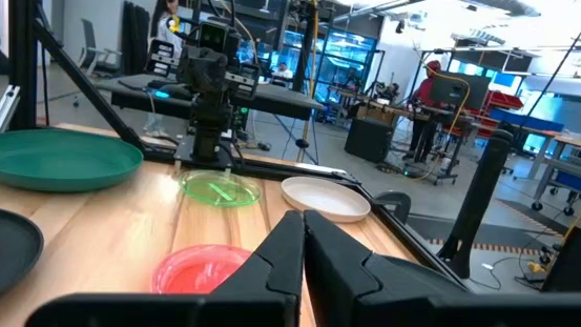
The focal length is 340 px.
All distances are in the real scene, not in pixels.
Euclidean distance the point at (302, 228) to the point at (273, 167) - 723 mm
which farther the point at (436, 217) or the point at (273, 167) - the point at (436, 217)
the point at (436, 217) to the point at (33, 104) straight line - 3373 mm
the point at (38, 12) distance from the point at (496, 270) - 2971 mm
